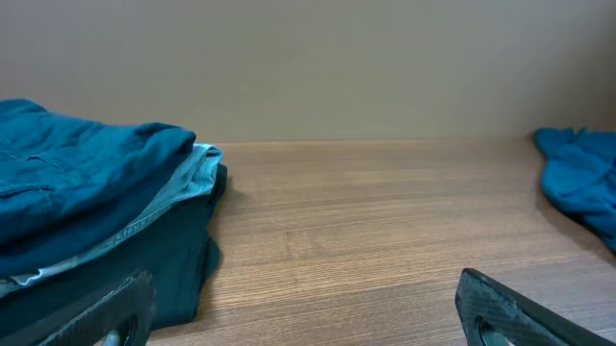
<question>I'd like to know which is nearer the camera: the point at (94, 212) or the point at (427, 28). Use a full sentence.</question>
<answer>Checking the point at (94, 212) against the point at (427, 28), the one with less depth is the point at (94, 212).</answer>
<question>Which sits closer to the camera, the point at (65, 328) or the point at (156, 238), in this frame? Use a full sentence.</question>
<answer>From the camera's viewpoint, the closer of the point at (65, 328) and the point at (156, 238) is the point at (65, 328).</answer>
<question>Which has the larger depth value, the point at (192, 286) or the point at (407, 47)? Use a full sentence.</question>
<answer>Out of the point at (192, 286) and the point at (407, 47), the one further from the camera is the point at (407, 47).</answer>
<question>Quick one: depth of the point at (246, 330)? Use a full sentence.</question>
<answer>The distance from the camera to the point at (246, 330) is 0.270 m.</answer>
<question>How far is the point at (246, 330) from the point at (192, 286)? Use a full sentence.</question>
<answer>From the point at (246, 330) to the point at (192, 286) it is 0.061 m.</answer>
